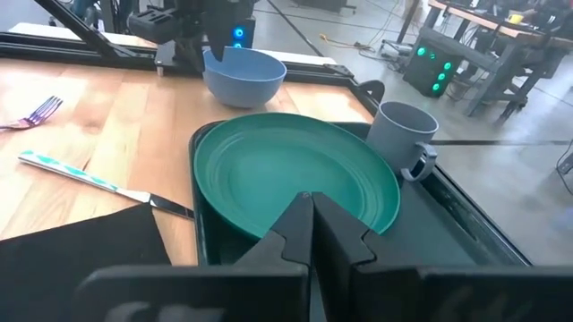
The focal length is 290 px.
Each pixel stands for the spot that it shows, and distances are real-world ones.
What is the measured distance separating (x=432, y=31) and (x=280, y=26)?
77.56 inches

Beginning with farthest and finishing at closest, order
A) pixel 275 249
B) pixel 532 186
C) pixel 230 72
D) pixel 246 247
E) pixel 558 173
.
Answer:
pixel 558 173 > pixel 532 186 > pixel 230 72 > pixel 246 247 > pixel 275 249

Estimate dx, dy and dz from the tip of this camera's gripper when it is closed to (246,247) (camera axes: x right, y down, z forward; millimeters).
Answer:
(-50, 71, 186)

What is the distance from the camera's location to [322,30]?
164.39 inches

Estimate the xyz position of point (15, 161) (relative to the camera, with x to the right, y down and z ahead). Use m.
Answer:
(-0.306, 0.003, 0.327)

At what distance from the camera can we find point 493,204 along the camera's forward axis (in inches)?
73.55

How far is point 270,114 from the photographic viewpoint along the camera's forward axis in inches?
17.67

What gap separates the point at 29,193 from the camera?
0.976 feet

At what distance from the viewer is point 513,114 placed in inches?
131.42

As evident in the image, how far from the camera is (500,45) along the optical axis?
2901mm

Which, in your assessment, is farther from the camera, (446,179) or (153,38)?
(446,179)

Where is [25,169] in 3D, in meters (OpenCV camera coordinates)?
(-0.289, 0.012, 0.320)

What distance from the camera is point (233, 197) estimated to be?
33.8 cm

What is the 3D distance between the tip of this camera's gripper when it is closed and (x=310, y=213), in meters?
0.025

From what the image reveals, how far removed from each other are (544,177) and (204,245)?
2925 mm

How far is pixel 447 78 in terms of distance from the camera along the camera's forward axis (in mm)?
3181

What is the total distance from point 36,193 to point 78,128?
0.124 m

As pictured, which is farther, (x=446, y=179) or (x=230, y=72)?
(x=230, y=72)

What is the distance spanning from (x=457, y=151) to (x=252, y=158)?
2429 millimetres

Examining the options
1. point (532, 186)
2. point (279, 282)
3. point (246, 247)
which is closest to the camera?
point (279, 282)

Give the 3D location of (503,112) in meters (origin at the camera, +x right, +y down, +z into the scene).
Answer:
(2.509, -0.539, 3.328)

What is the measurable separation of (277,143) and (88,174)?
0.786ft

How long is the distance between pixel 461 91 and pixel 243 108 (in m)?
3.594

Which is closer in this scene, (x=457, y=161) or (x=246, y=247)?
(x=246, y=247)

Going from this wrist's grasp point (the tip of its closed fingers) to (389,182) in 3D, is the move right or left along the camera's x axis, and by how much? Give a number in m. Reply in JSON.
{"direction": "right", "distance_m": 0.122}

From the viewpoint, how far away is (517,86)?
3327 mm

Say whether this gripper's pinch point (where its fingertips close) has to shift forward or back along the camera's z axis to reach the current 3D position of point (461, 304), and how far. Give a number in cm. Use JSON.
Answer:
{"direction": "back", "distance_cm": 7.4}
